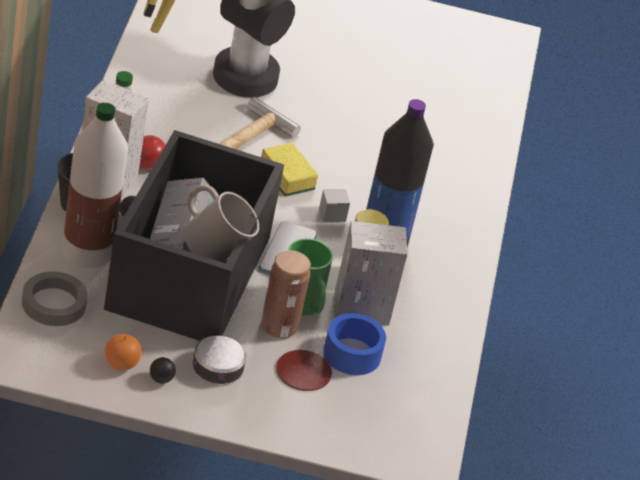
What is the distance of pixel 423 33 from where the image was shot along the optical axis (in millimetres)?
4427

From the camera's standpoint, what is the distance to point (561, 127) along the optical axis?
554.7 centimetres

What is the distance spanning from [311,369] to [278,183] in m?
0.339

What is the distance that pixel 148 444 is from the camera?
14.761ft

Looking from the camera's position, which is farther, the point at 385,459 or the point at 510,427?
the point at 510,427

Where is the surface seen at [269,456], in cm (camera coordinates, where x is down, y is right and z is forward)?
(34.3, -8.0, 349.7)

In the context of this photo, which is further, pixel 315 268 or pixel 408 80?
pixel 408 80

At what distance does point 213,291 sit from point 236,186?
0.957 feet

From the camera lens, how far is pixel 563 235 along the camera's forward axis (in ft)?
17.146

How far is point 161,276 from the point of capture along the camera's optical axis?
3.591 metres

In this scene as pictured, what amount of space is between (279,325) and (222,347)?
0.117 m

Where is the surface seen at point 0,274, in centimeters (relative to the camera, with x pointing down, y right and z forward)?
(7.5, -69.5, 480.5)

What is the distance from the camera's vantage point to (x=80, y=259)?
373.2 cm

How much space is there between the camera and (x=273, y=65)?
420.4 cm

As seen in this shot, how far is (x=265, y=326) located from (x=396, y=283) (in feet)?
0.756

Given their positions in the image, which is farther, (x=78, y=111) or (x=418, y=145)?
(x=78, y=111)

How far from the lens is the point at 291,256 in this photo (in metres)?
3.625
